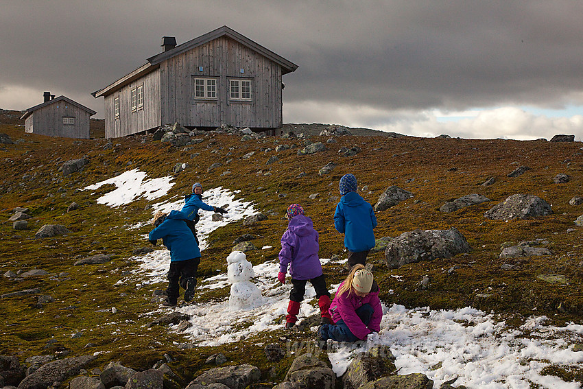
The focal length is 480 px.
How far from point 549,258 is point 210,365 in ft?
19.5

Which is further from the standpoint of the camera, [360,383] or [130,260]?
[130,260]

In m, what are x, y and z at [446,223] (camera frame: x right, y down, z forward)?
(3.81, 0.71, 11.77)

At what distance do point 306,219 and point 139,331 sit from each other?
3.48 m

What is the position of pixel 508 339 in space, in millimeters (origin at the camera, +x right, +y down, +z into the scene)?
(2707, 1813, 5977)

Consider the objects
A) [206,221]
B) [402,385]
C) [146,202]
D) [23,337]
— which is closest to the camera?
[402,385]

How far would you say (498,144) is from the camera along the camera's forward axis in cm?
2403

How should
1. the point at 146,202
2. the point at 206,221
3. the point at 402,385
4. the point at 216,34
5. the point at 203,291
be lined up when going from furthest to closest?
the point at 216,34, the point at 146,202, the point at 206,221, the point at 203,291, the point at 402,385

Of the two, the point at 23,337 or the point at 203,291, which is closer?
the point at 23,337

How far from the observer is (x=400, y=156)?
22.2m

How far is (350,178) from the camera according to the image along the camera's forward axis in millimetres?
8742

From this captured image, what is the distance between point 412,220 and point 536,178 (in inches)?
218

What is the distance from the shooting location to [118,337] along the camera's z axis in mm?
7848

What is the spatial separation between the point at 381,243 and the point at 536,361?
5.67m

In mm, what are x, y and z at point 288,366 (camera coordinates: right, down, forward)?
(-39, 2193, 6105)

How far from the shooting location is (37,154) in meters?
39.3

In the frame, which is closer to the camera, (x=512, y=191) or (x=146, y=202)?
(x=512, y=191)

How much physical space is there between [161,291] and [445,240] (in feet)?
20.5

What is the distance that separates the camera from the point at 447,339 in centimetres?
630

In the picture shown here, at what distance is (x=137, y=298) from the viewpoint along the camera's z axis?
1060 cm

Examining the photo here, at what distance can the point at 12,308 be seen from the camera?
1015 cm

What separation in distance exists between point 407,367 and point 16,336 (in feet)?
21.5

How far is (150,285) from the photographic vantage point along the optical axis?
459 inches
